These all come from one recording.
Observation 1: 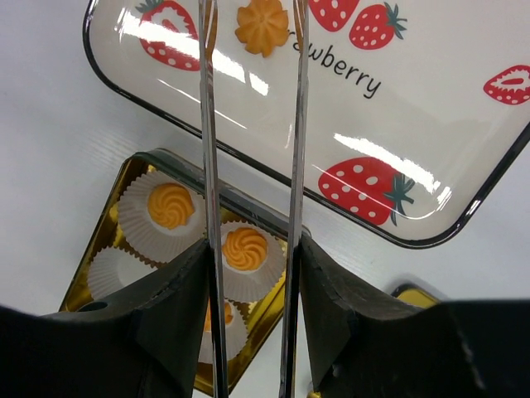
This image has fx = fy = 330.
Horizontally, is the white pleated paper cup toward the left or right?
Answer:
left
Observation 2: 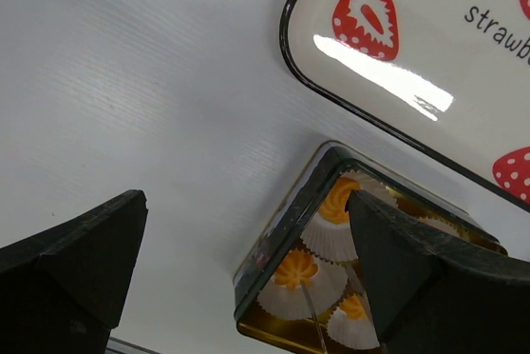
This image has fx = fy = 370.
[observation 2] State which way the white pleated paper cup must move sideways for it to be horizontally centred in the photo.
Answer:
left
